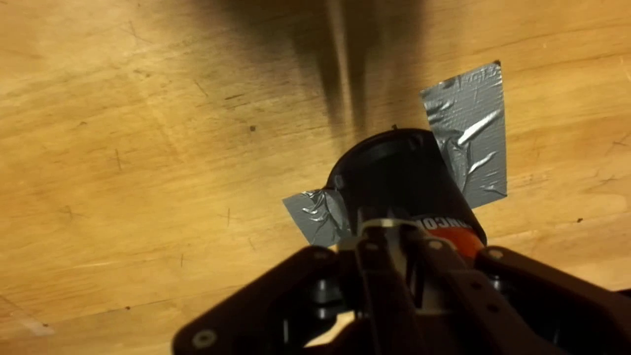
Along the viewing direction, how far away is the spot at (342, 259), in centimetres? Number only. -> 12.7
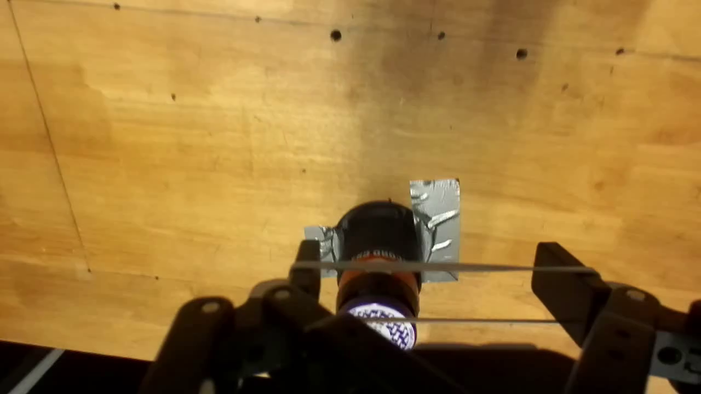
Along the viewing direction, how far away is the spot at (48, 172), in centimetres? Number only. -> 44.4
